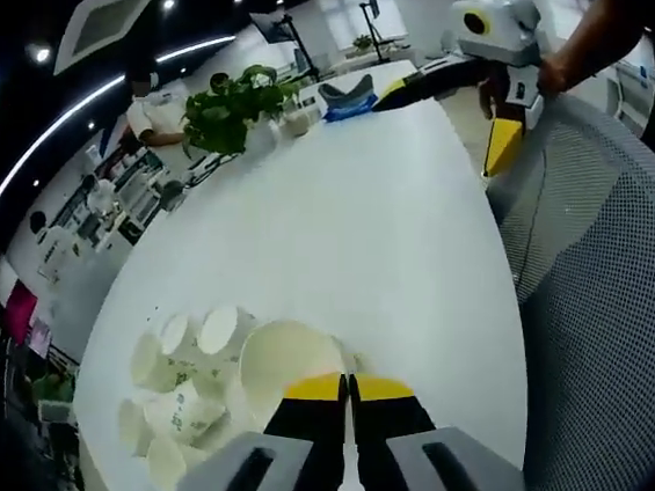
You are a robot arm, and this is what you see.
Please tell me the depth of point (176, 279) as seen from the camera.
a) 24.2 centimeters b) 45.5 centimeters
b) 45.5 centimeters
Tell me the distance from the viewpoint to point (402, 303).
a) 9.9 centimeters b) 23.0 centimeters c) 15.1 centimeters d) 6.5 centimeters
b) 23.0 centimeters
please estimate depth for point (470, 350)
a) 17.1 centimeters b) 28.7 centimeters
a) 17.1 centimeters
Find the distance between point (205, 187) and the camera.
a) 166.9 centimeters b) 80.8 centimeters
b) 80.8 centimeters
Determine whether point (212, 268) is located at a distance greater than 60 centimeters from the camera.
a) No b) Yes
a) No
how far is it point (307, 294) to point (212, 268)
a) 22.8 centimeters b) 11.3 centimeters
a) 22.8 centimeters
